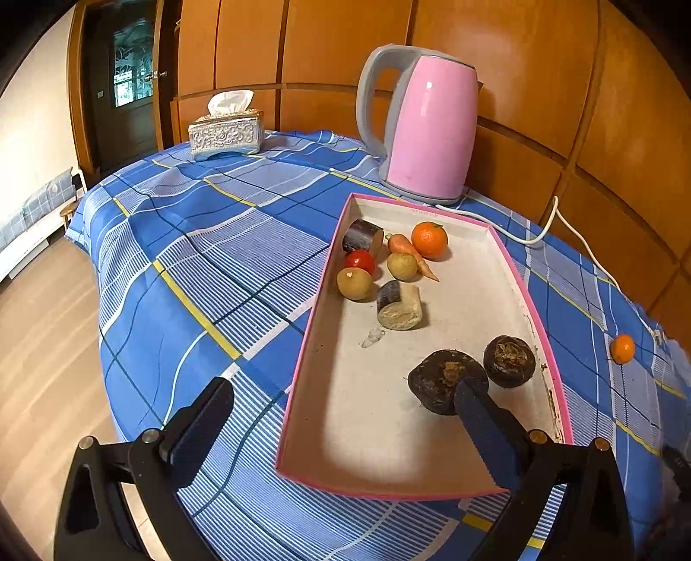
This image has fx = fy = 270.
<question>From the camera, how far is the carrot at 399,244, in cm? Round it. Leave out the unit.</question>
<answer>25</answer>
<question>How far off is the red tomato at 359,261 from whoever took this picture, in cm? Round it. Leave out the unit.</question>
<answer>22</answer>
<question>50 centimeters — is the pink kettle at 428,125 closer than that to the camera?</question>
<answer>yes</answer>
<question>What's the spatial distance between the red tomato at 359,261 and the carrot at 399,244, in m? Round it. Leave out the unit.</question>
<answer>0.05</answer>
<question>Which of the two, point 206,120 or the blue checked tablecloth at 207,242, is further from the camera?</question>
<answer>point 206,120</answer>
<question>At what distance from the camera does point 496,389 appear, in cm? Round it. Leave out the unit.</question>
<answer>17</answer>
